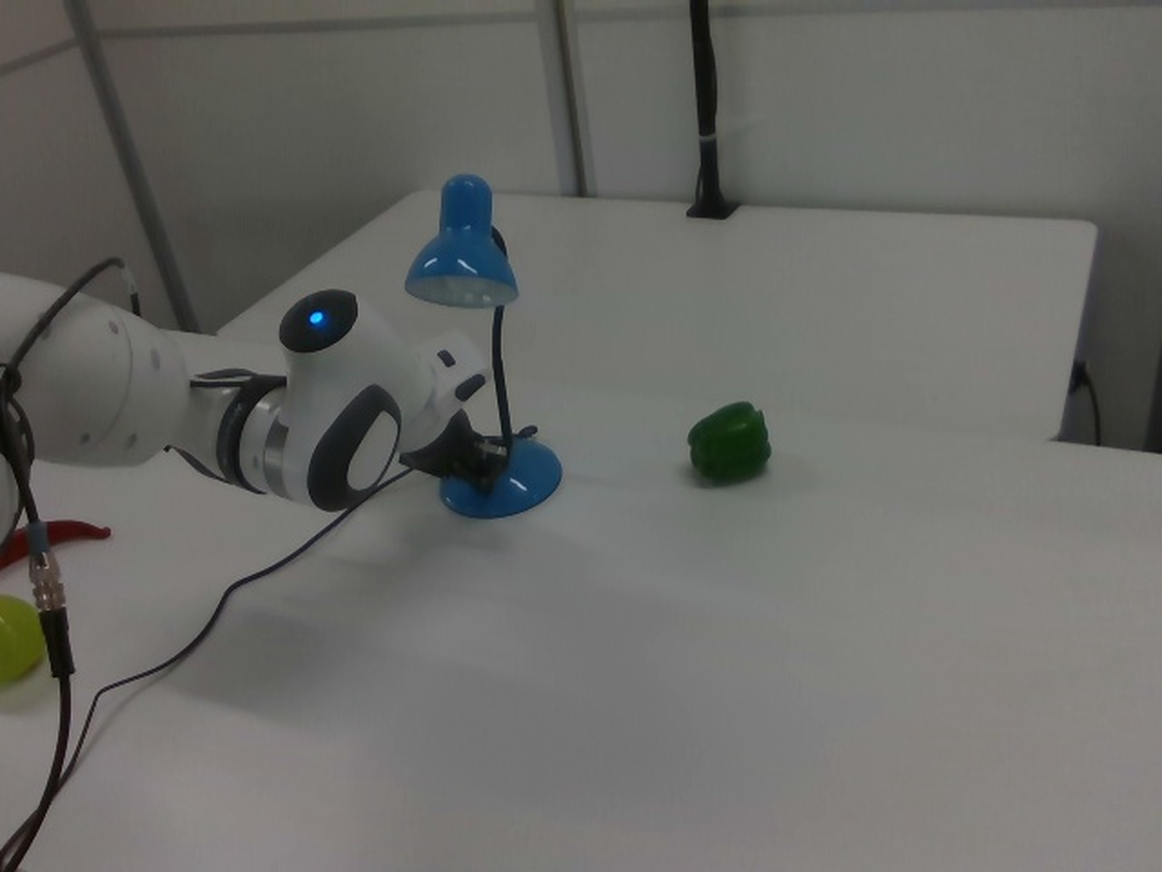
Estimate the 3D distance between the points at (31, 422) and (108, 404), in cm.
4.7
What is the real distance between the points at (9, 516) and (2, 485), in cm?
2.0
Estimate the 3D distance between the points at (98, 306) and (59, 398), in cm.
7.6
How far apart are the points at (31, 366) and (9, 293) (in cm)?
4.4
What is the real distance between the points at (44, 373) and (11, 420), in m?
0.04
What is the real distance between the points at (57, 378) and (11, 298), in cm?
5.1
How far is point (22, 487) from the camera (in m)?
0.59
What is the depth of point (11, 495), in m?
0.57
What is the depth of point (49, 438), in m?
0.67
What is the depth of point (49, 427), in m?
0.66
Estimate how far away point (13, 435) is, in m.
0.59
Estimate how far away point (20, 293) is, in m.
0.64
